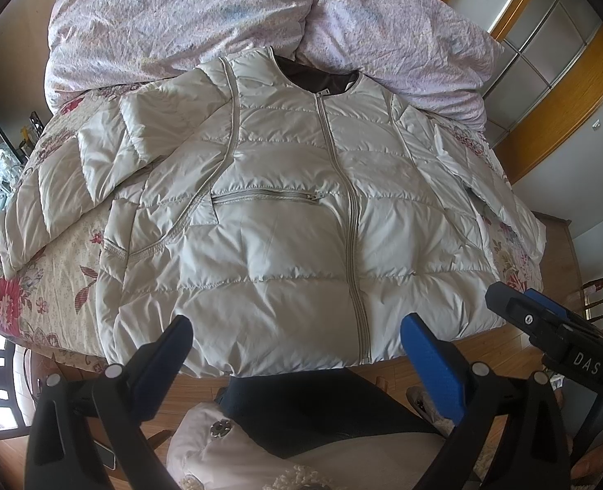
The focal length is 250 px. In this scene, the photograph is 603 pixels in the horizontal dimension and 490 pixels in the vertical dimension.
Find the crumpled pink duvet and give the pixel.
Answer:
[184,25]

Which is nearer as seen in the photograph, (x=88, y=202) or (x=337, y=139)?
(x=88, y=202)

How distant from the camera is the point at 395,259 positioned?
281mm

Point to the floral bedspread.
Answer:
(65, 263)

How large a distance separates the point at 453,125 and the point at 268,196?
55.2cm

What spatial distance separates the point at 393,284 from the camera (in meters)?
0.257

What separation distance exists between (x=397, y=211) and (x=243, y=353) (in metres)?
0.236

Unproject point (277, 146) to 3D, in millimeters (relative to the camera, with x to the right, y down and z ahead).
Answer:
(-31, -127, 306)

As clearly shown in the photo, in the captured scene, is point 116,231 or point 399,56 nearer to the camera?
point 116,231

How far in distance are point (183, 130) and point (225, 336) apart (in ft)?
0.948

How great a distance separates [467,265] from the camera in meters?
0.320

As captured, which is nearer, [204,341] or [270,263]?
[204,341]

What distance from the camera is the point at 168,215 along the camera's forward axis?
9.83 inches

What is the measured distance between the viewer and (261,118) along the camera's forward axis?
13.43 inches

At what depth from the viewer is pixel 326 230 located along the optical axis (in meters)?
0.269

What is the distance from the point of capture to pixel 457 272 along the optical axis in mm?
303

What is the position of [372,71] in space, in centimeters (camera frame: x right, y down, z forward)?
(15.1, -36.8, 42.6)

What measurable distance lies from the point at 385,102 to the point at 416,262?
13.48 inches

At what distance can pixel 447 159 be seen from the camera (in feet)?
1.292
